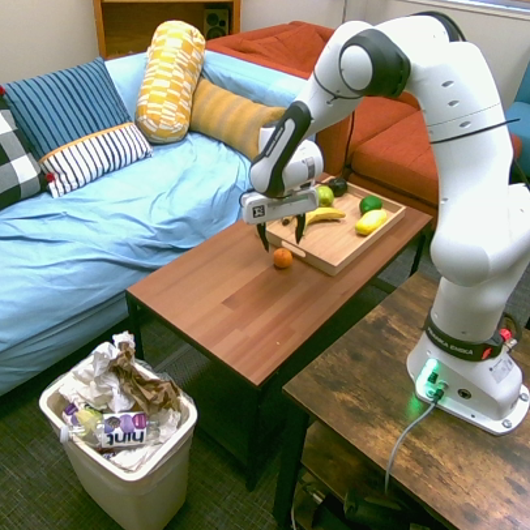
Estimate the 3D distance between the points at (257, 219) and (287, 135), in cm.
33.2
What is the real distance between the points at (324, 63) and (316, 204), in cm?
46.7
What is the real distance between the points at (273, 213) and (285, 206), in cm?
3.4
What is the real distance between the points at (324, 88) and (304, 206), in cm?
42.8
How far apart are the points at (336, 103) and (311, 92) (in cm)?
5.4
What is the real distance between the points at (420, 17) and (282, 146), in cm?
34.8
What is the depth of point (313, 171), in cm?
116.9
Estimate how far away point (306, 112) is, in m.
0.995
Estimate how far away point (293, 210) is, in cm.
133.6
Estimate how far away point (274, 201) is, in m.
1.313
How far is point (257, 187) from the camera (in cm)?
114.7
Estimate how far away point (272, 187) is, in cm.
112.4
